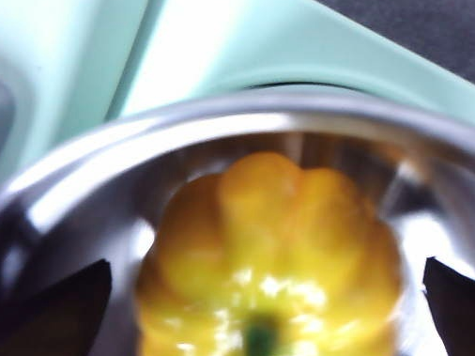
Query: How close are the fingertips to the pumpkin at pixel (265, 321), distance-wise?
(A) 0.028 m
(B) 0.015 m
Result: B
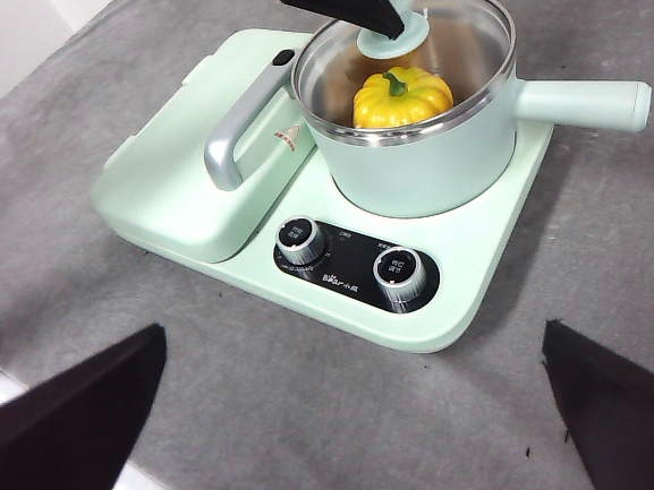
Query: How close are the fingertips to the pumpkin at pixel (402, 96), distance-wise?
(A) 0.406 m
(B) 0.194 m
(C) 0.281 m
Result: C
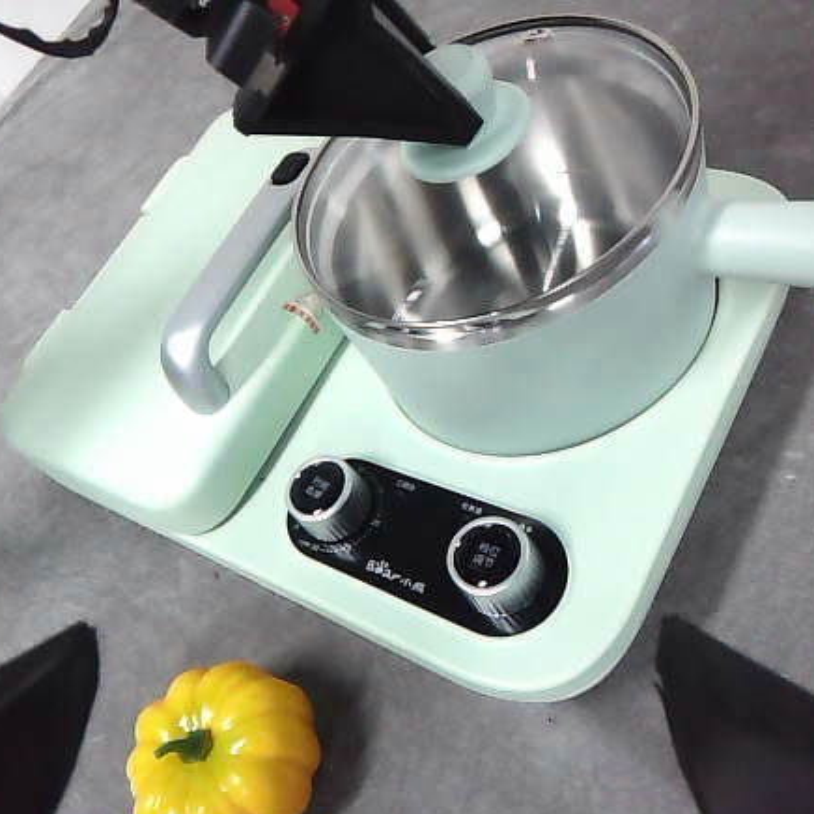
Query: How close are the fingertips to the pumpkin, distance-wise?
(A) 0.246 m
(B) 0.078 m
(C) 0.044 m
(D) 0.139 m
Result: A
